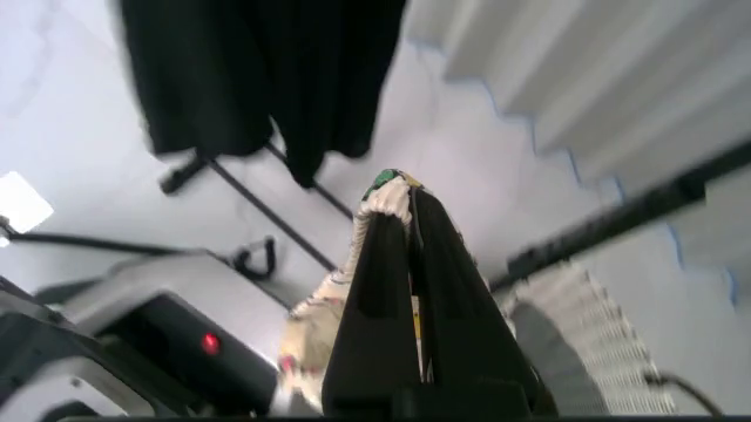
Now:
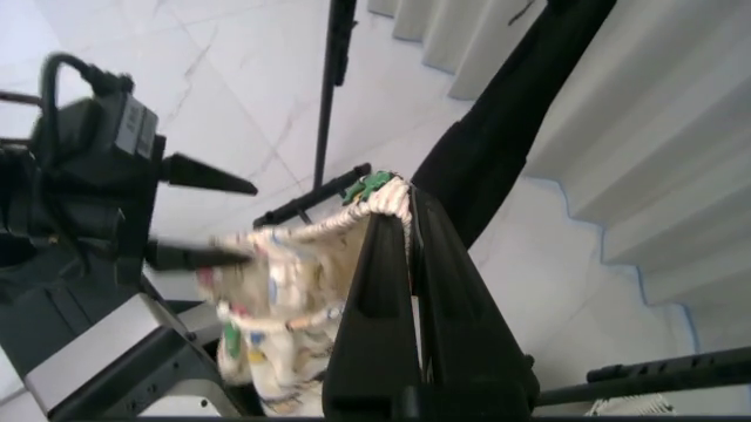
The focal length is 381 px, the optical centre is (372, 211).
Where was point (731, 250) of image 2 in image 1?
[647, 114]
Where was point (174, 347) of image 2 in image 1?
[29, 334]
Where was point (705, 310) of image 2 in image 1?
[632, 179]
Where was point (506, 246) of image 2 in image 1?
[437, 156]
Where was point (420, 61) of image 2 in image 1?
out of view
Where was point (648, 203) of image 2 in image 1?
[568, 83]
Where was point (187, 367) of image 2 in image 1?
[51, 352]
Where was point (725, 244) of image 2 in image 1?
[641, 110]
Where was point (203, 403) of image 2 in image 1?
[75, 384]
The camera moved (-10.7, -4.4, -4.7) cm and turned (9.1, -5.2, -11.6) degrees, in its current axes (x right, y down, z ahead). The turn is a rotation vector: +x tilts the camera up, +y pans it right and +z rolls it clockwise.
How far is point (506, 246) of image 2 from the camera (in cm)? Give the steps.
In image 1: (437, 156)
Lens distortion: small
With the camera's turn undone = (437, 156) rotated by (-9.1, 5.2, 11.6) degrees = (476, 234)
Shift in x = 476 - 506 = -30 px
Pixels from centre = 476 - 372 = 104 px
Depth = (focal length * move right - pixels from centre * move ahead) / shift = (381 * (-10.7) - 104 * (-4.7)) / (-30) = (-4076.7 - (-488.8)) / (-30) = -3587.9 / (-30) = 119.6 cm
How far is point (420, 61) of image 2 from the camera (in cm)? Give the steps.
In image 1: out of view, so can't triangulate
Estimated depth: about 148.0 cm
